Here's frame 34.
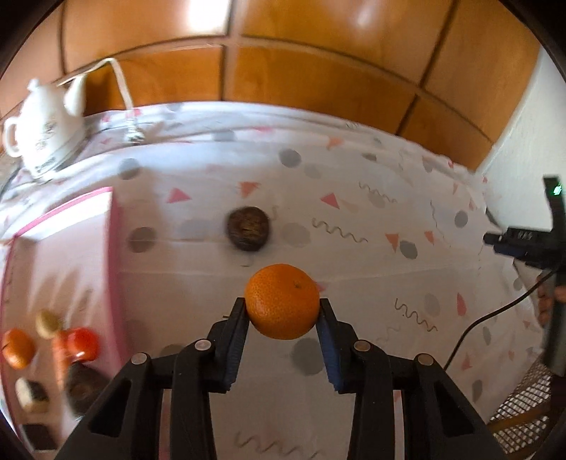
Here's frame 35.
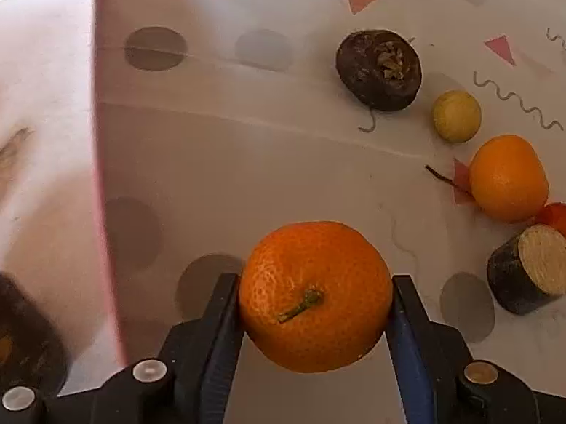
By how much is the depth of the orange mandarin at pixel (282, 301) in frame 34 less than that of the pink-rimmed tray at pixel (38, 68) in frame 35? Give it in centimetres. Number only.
7.6
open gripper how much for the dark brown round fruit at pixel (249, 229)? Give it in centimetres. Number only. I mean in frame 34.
4.1
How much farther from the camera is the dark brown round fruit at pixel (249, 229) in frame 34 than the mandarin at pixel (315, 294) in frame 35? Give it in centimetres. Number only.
9.7
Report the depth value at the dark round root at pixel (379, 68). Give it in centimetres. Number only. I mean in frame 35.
20.5
